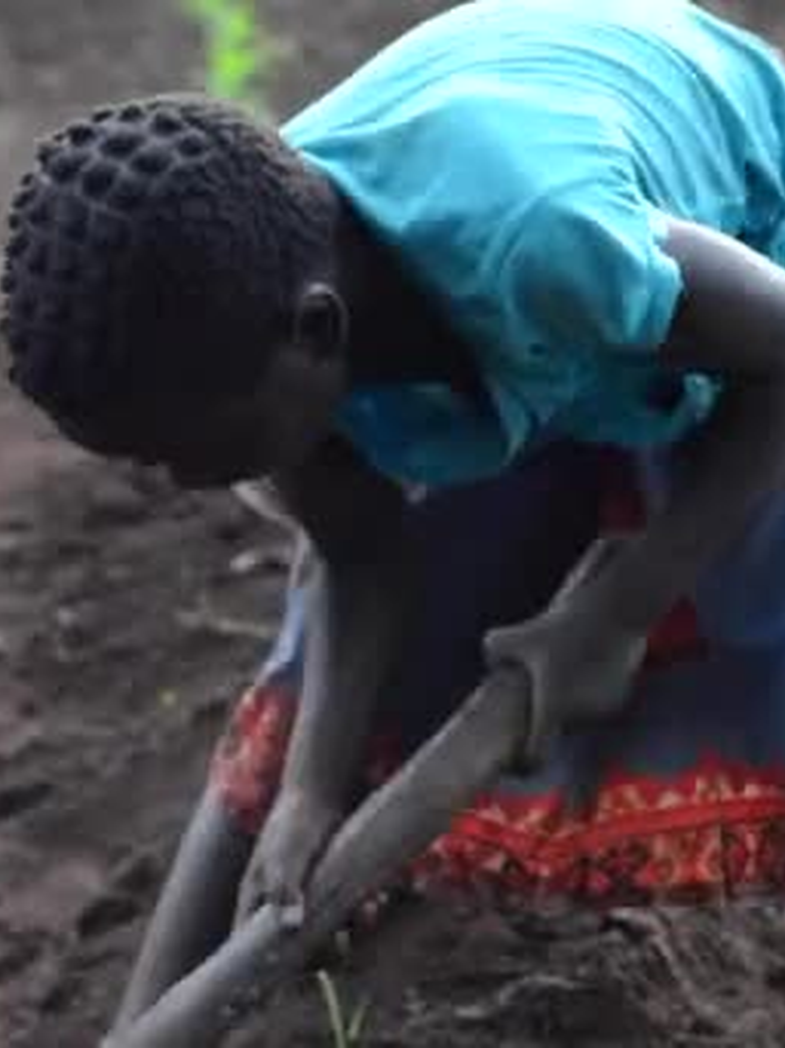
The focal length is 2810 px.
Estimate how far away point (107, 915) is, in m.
3.256
